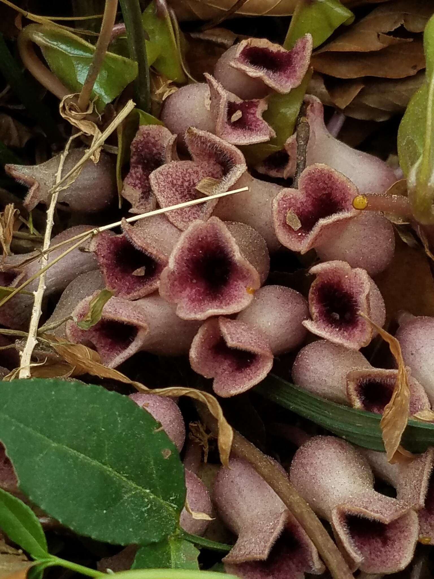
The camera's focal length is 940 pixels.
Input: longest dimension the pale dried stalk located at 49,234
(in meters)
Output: about 0.049 m
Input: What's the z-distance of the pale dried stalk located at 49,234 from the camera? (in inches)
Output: about 6.3 in
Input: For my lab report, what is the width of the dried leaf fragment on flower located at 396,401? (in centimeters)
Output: about 0.4 cm
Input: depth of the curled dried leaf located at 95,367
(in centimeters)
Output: about 14.9 cm
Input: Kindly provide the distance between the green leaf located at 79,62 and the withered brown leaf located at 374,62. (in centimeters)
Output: about 5.5 cm
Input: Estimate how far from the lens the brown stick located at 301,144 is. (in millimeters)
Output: about 162 mm
